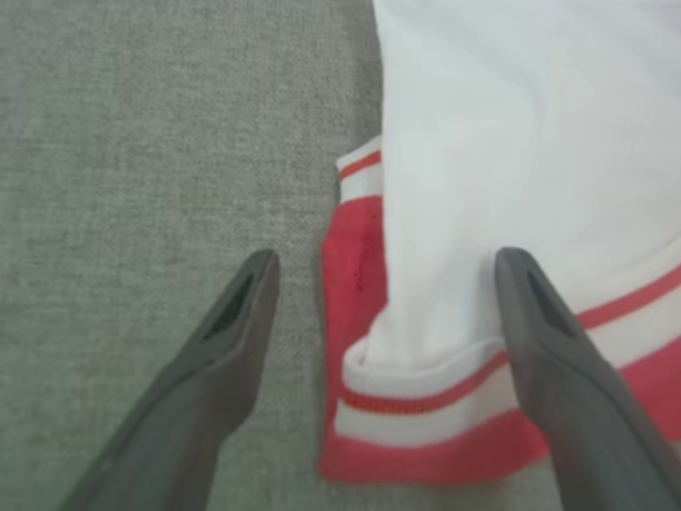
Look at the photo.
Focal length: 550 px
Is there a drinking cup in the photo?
No, there is no drinking cup in view.
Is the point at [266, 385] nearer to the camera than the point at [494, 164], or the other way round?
point at [266, 385]
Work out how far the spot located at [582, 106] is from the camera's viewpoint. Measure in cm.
13.6
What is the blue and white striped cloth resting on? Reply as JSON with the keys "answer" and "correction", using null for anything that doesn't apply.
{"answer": "a grey woven-looking surface", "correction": "the cloth is red and white, not blue and white"}
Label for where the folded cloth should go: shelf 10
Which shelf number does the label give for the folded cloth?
Shelf 10
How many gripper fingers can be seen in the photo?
Two gripper fingers can be seen.
